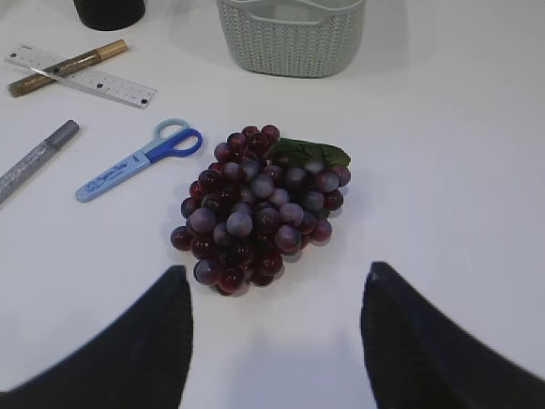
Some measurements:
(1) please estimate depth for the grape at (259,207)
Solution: I'd estimate 13.4 in.
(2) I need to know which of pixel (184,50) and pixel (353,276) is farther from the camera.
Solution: Pixel (184,50) lies farther out.
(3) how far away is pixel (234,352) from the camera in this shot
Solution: The camera is 13.1 in from pixel (234,352).
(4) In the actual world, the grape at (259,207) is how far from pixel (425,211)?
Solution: Best guess: 6.1 in.
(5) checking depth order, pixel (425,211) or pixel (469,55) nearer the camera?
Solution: Pixel (425,211), it seems.
